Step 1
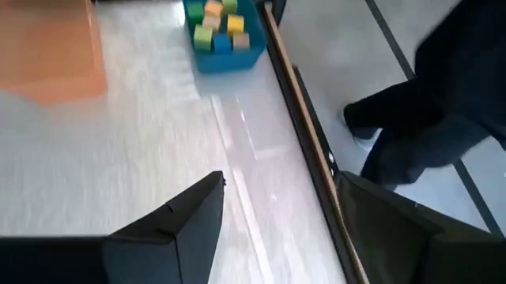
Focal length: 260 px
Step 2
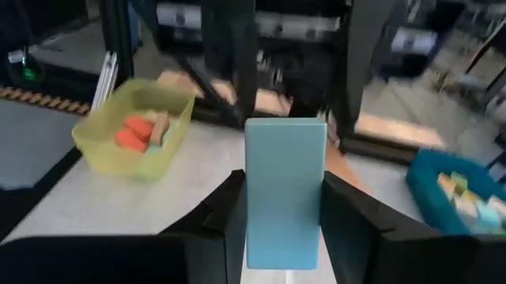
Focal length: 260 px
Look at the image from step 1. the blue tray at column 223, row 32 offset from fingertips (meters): 0.07 to the left / 0.08 up / 0.43 forward
